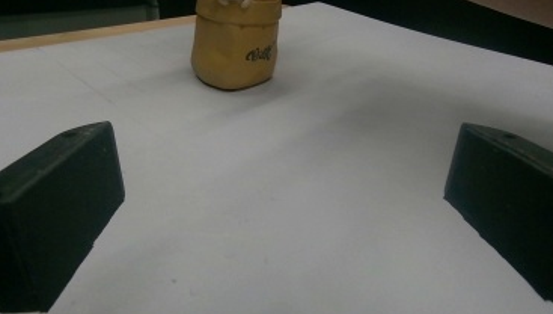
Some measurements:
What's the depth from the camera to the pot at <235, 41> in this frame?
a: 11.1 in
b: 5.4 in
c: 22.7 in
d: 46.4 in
a

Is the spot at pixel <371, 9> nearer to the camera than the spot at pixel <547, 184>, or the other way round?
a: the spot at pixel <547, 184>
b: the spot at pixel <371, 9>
a

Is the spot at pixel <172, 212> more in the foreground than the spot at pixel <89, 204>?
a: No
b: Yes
a

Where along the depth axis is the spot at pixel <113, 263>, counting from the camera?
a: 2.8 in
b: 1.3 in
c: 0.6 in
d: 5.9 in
d

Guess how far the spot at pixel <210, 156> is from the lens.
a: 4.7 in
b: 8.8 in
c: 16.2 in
b

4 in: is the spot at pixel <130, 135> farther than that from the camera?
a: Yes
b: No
a

